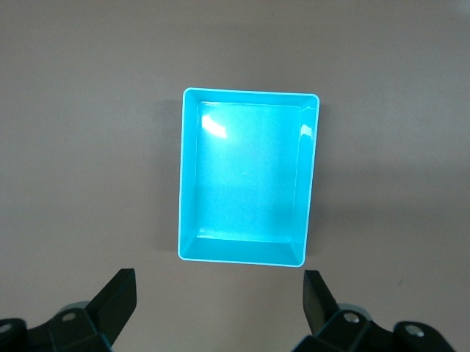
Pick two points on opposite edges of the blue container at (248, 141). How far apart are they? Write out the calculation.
Actual span ≈ 24.4 cm
Opposite edges: (181, 174), (311, 180)
Span in the image = √((311 - 181)² + (180 - 174)²) = 130 px
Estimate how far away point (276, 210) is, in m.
0.63
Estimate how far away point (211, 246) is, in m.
0.60
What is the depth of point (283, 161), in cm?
61.1
